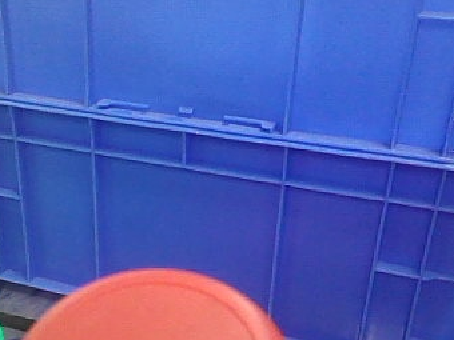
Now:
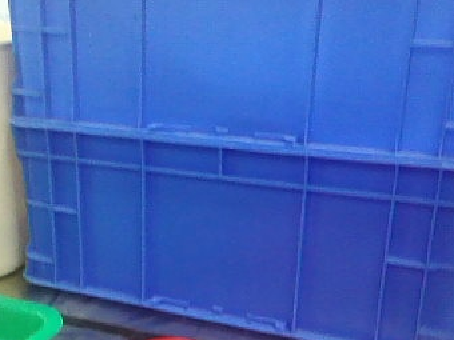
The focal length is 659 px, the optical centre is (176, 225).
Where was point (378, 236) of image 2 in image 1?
[367, 239]
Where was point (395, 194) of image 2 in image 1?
[390, 194]
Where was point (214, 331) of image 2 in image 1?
hidden
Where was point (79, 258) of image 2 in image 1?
[24, 246]
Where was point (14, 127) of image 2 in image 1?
out of view
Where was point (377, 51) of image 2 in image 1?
[375, 23]
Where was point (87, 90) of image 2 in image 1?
[23, 55]
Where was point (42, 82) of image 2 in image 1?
out of view
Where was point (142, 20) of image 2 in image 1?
out of view
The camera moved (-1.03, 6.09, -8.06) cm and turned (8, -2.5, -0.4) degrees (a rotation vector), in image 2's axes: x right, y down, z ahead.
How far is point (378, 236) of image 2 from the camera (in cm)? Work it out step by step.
Same point in image 1: (367, 239)
Lens distortion: small
Corrected for the turn = (367, 239) rotated by (-8, 2.5, 0.4) degrees = (401, 334)
Parallax in y = 334 − 236 = 98 px
Pixels from centre = 334 − 225 = 109 px
Depth = (focal length × move down − pixels from centre × move ahead) ÷ parallax = (659 × 6.09 − 109 × (-8.06)) ÷ 98 = (4013.31 − (-878.54)) ÷ 98 = 4891.85 ÷ 98 = 49.9 cm
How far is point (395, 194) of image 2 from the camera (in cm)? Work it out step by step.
Same point in image 1: (390, 194)
Lens distortion: small
Corrected for the turn = (390, 194) rotated by (-8, 2.5, 0.4) degrees = (423, 288)
Parallax in y = 288 − 194 = 94 px
Pixels from centre = 288 − 225 = 63 px
Depth = (focal length × move down − pixels from centre × move ahead) ÷ parallax = (659 × 6.09 − 63 × (-8.06)) ÷ 94 = (4013.31 − (-507.78)) ÷ 94 = 4521.09 ÷ 94 = 48.1 cm
